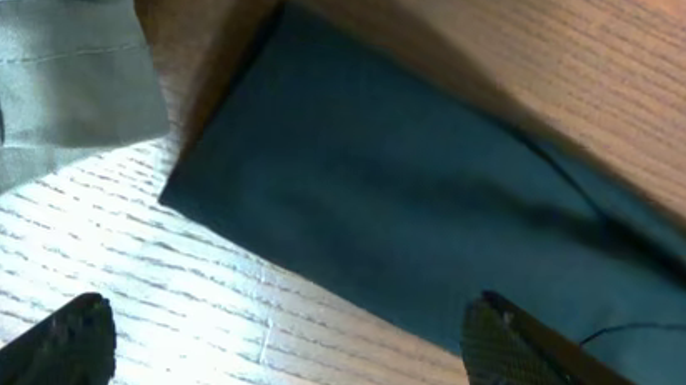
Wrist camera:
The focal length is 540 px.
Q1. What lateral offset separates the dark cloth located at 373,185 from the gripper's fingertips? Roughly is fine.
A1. 3cm right

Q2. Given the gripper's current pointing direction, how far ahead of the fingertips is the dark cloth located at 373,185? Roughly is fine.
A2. 8cm

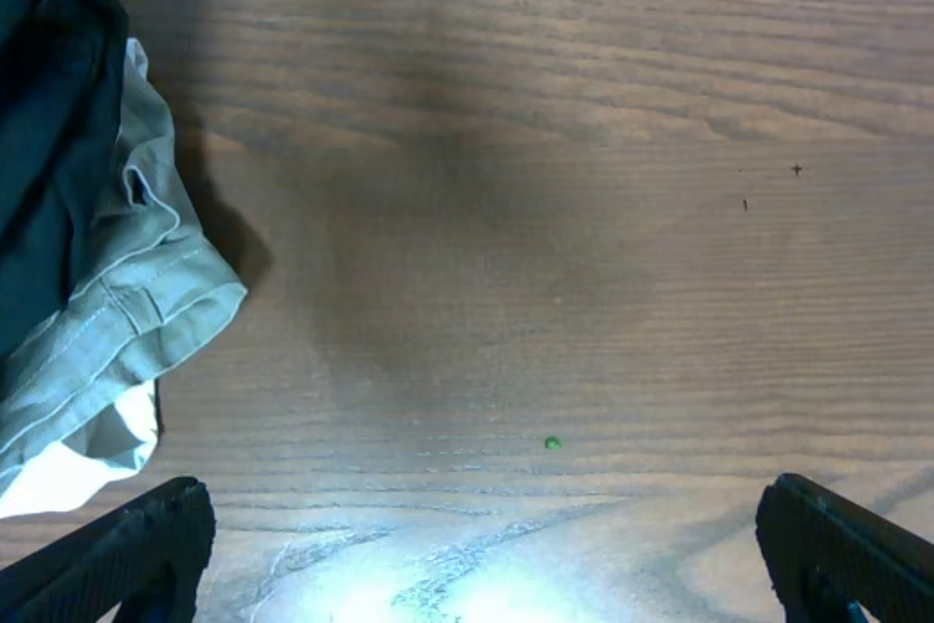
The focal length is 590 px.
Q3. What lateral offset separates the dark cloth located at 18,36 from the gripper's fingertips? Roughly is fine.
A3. 13cm left

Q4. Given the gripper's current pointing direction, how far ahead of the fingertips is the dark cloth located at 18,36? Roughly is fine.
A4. 10cm

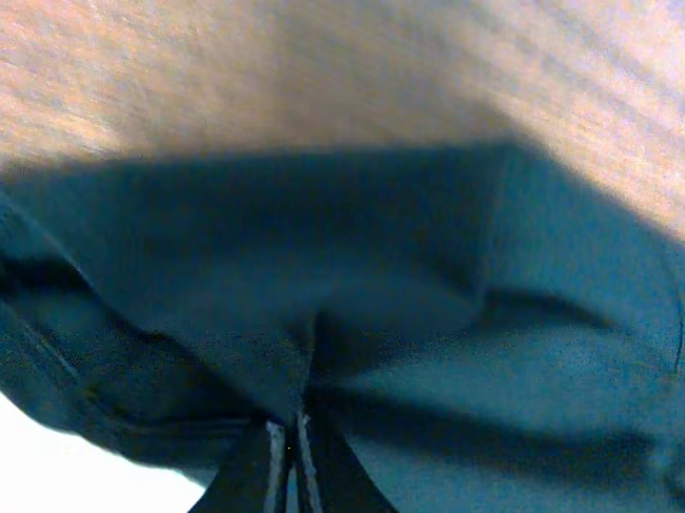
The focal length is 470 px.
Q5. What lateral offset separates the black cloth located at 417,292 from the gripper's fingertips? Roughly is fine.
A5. 4cm right

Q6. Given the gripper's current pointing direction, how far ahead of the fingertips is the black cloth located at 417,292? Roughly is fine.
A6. 4cm

